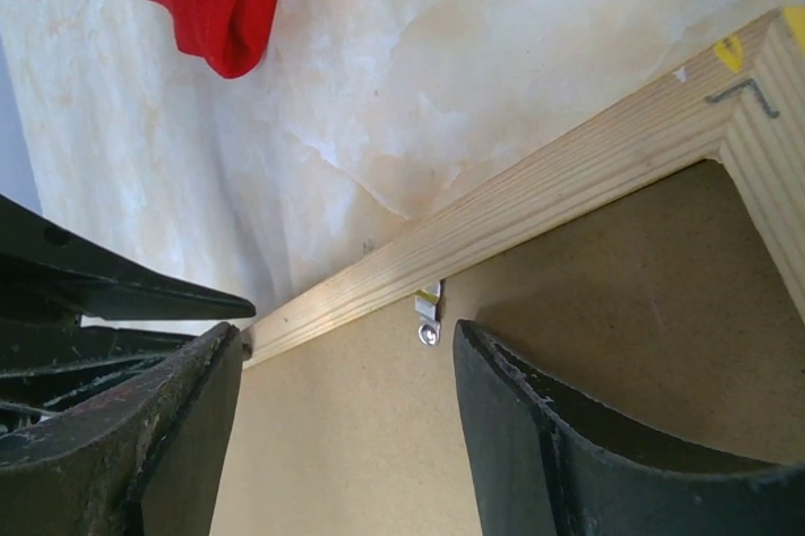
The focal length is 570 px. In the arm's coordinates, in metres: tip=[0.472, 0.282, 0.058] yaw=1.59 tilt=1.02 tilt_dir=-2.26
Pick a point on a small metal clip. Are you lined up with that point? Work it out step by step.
Small metal clip: pixel (428, 316)
Spot straight below the gripper: (423, 307)
Gap right in the image ≈ 0.001 m
Gap up in the image ≈ -0.003 m
Image right, in the arm's axes = (cos(yaw), sin(yaw)) = (cos(1.59), sin(1.59)) = (-0.019, 1.000)
Image up, in the arm's axes = (-sin(yaw), cos(yaw)) = (-1.000, -0.019)
Move = gap right × image right + gap up × image up = 0.001 × (-0.019, 1.000) + (-0.003) × (-1.000, -0.019) = (0.003, 0.001) m
Target = tip + move = (0.472, 0.282) + (0.003, 0.001) = (0.475, 0.283) m
Distance to move = √(0.003² + 0.001²) = 0.003 m
Lined up (within 0.02 m)? 0.003 < 0.02, so yes
